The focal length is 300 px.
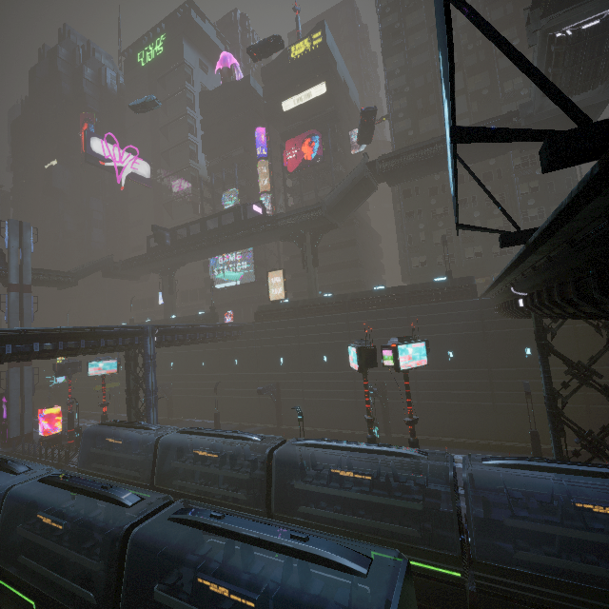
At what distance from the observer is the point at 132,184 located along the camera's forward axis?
7344 cm

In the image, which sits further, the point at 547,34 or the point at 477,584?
the point at 547,34

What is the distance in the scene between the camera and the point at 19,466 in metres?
14.7

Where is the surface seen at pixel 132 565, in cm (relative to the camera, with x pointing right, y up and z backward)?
(-519, -789, -920)

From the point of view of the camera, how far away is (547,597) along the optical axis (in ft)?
31.7

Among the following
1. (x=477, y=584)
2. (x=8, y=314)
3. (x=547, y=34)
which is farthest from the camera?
(x=8, y=314)

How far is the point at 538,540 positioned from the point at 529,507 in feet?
5.85

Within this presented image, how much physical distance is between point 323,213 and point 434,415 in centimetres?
2306

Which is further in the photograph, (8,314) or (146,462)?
(8,314)

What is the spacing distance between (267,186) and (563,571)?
2388 inches

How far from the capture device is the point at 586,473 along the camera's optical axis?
1012 cm

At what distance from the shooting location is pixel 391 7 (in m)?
40.7

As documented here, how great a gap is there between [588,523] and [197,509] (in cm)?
1248

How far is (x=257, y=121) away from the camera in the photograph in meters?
52.8

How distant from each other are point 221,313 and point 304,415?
2684cm

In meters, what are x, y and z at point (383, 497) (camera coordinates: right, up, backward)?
(3.35, -8.12, -12.84)

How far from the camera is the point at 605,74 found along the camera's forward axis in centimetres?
2081

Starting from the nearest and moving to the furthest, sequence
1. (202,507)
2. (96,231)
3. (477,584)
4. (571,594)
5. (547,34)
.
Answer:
(571,594) → (477,584) → (202,507) → (547,34) → (96,231)

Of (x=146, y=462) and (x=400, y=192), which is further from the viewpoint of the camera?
(x=400, y=192)

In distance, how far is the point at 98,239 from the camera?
248ft

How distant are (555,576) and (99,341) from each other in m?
27.3

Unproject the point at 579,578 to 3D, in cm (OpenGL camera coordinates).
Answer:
(934, -927, -1032)

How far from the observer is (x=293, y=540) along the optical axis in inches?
304
